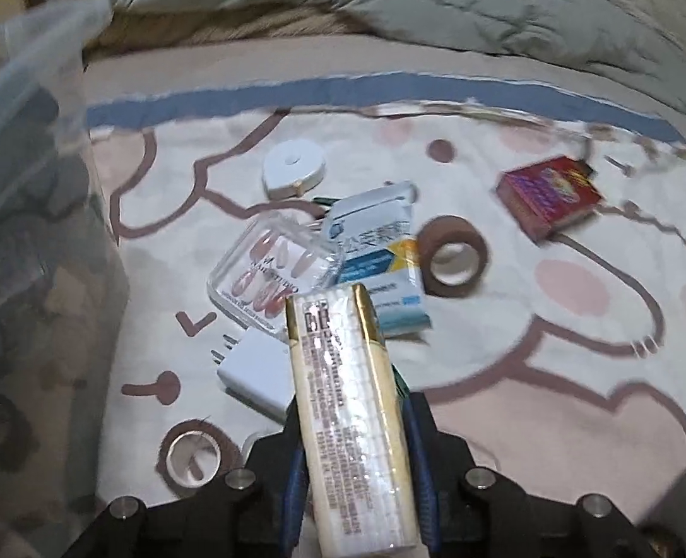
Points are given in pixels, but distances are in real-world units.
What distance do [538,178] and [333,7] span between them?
0.435 metres

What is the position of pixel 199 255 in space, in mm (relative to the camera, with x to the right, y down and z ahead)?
(-105, -18, 269)

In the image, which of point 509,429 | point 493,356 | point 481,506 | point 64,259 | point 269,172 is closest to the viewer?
point 481,506

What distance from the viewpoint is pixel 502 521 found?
0.059 metres

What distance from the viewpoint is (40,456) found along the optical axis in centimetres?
12.5

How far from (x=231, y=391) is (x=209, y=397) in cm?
1.4

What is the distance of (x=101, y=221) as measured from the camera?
0.679 feet

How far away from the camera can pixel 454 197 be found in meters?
0.291

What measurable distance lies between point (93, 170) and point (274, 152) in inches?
6.19

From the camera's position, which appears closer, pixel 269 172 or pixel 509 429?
pixel 509 429

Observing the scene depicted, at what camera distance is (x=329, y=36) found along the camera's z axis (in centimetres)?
51.7

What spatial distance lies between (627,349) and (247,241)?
282 mm

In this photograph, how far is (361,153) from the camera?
12.46 inches

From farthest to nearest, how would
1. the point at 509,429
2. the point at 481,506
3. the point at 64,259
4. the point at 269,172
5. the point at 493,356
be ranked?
the point at 269,172 > the point at 493,356 > the point at 509,429 > the point at 64,259 > the point at 481,506

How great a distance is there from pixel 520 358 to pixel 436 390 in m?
0.059

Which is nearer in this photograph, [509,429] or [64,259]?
[64,259]

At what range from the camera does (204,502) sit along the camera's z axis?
2.63 inches

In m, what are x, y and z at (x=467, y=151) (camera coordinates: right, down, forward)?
(0.106, -0.110, 0.308)

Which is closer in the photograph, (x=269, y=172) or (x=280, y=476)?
(x=280, y=476)

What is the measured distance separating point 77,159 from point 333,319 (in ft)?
0.528

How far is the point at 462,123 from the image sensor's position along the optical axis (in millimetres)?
318

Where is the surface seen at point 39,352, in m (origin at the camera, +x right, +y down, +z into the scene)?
(-0.138, 0.030, 0.134)

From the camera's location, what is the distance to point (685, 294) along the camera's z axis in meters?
0.243
